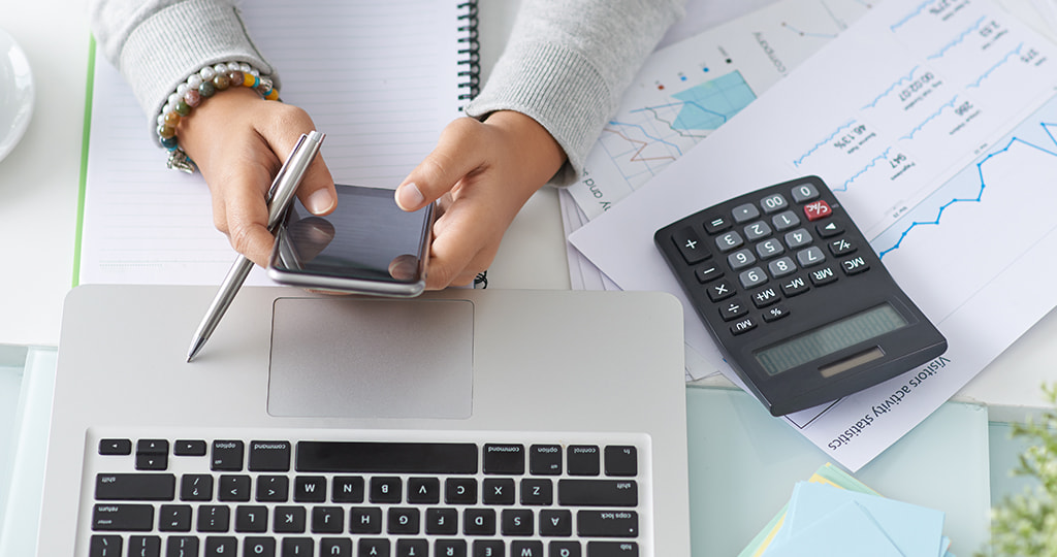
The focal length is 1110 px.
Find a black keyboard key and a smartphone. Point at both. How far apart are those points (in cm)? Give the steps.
Black keyboard key: pixel (387, 458), depth: about 55.0 cm
Smartphone: pixel (354, 246), depth: about 53.8 cm
Difference in the image plane: about 10.6 cm
Depth difference = 55.0 - 53.8 = 1.2 cm
Distance = sqrt(difference in the image plane^2 + depth difference^2) = sqrt(10.6^2 + 1.2^2) = 10.7 cm
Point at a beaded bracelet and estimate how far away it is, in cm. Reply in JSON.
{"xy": [198, 95], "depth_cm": 63.6}
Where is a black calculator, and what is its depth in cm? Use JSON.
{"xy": [797, 295], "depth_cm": 60.8}
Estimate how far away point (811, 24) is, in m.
0.71
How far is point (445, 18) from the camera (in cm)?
69.8
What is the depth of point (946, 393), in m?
0.60
